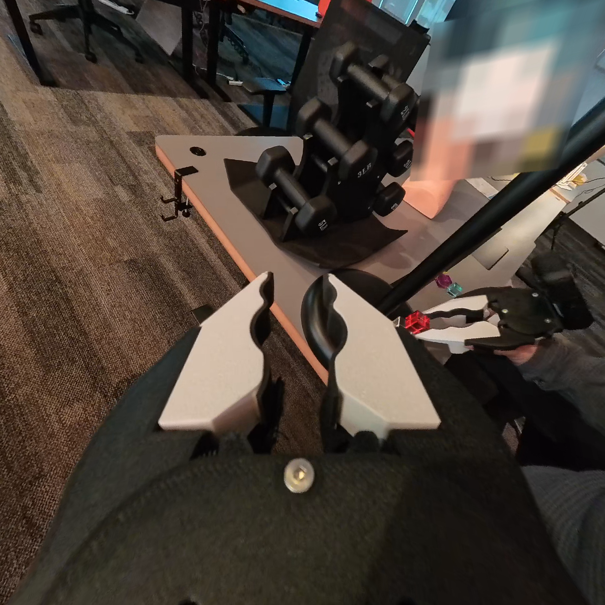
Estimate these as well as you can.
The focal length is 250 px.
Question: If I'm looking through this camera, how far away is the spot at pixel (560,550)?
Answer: 24.7 cm

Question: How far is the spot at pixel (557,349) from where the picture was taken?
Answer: 32.8 cm

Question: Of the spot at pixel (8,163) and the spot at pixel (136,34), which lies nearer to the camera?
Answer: the spot at pixel (8,163)

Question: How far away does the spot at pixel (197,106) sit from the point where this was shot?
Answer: 207.1 cm

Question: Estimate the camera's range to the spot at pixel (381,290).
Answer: 50.2 cm

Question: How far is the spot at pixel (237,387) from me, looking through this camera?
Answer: 7.2 cm

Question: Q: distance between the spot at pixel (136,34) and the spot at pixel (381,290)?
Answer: 359.2 cm

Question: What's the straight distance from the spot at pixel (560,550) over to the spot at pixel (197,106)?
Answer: 282.0 cm

